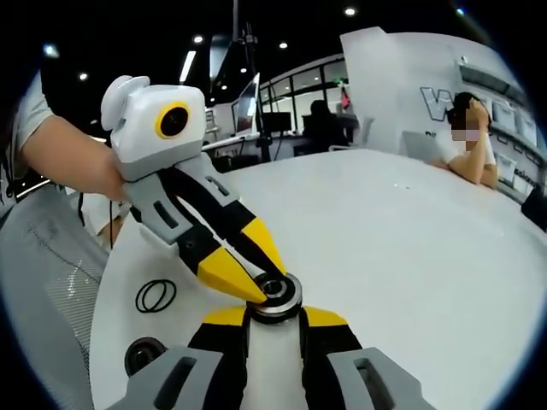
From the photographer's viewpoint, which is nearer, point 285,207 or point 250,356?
point 250,356

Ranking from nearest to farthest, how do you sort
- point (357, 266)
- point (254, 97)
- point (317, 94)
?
point (357, 266), point (254, 97), point (317, 94)

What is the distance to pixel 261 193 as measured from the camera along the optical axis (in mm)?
364

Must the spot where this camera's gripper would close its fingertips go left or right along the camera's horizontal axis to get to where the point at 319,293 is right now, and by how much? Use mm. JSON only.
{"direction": "right", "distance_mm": 32}

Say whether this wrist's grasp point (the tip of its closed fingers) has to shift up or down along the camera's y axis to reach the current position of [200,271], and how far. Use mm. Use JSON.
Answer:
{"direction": "up", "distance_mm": 29}

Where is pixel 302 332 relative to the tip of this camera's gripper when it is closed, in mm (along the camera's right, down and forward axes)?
(12, 8, -32)

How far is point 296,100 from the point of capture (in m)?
3.571

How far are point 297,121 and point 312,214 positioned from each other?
13.894ft

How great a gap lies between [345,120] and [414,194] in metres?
2.210

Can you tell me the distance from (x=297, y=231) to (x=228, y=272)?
135 millimetres

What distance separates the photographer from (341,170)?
498 millimetres

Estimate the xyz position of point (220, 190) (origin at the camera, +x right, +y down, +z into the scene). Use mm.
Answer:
(-45, -22, 146)

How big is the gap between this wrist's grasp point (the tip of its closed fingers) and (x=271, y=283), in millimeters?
15

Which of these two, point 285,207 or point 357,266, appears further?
point 285,207

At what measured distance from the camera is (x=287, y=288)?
0.405 ft

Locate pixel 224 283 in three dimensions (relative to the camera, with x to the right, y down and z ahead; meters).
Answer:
(-0.031, 0.040, 0.103)

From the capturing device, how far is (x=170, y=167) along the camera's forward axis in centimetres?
13.2

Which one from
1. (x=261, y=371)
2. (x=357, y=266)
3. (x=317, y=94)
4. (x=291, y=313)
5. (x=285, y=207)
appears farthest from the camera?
(x=317, y=94)

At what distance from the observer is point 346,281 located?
14.5cm

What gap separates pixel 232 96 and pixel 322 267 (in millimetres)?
5547

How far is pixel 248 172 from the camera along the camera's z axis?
0.547 metres

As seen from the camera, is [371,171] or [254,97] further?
[254,97]

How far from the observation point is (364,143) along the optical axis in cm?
173.0

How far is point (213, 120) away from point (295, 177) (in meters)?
5.058

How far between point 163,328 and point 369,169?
1.982 ft

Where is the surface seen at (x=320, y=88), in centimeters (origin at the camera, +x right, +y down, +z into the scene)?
(92.7, -268.0, 297.4)

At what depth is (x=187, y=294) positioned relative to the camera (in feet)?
0.474
